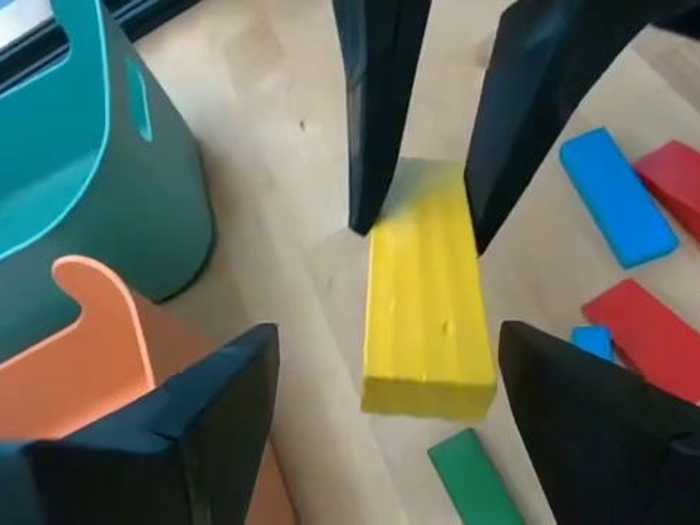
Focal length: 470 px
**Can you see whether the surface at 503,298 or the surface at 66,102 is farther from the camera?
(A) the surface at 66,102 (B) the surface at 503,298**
A

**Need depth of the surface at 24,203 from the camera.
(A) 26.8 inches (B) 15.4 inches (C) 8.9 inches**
B

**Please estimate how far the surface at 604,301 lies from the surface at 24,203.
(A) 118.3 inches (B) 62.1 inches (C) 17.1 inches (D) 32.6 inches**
C

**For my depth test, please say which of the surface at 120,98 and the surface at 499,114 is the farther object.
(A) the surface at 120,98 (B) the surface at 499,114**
A

